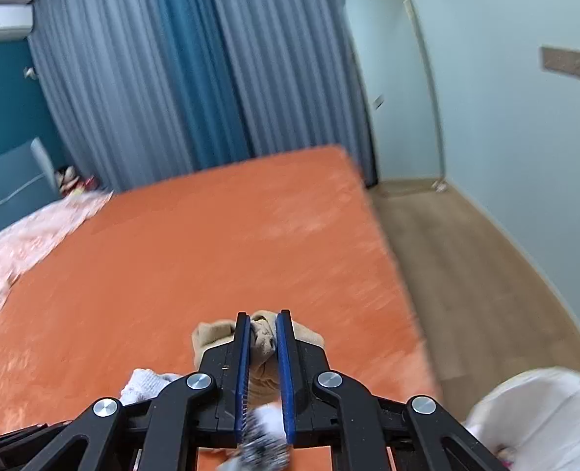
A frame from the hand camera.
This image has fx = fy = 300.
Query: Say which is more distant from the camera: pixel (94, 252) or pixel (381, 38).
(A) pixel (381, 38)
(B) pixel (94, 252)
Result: (A) pixel (381, 38)
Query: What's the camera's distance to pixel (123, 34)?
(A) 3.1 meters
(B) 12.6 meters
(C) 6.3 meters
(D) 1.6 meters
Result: (D) 1.6 meters
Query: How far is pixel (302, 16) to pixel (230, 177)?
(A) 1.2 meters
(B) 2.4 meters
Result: (A) 1.2 meters
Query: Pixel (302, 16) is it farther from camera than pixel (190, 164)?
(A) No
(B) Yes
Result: (A) No
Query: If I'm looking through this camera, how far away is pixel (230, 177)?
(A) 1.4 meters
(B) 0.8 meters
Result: (A) 1.4 meters
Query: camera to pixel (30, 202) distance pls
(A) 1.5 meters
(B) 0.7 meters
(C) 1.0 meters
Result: (A) 1.5 meters
